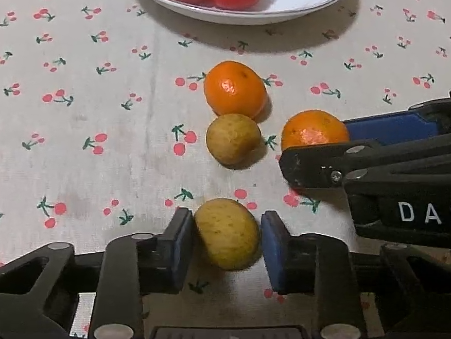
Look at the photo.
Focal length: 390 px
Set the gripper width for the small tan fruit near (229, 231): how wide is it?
Around 22 mm, I'd say.
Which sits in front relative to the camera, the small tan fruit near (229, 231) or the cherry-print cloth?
The small tan fruit sits closer.
